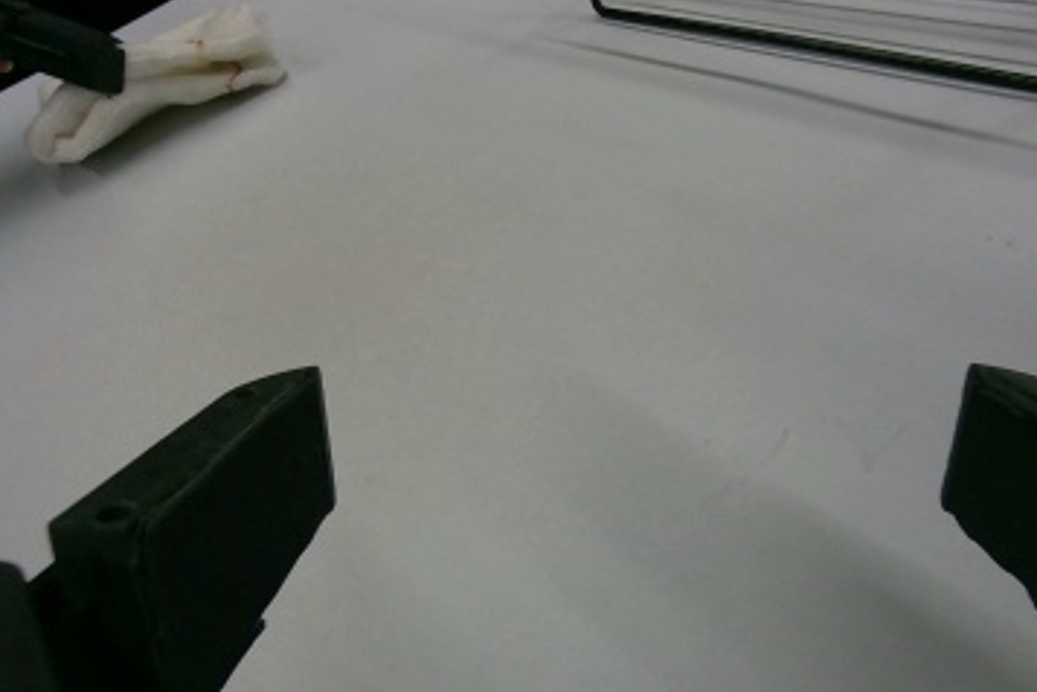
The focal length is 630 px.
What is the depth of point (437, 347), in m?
0.19
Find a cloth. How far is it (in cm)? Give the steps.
Location: (207, 59)
Edges: (26, 132), (267, 38)
Size in pixels = sqrt((267 - 26)^2 + (132 - 38)^2) = 259 px
Actual size ≈ 13.3 cm
Depth = focal length * actual size / size in pixels = 630 * 13.3 / 259 = 32.4 cm
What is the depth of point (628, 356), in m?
0.17
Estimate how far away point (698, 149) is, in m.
0.22
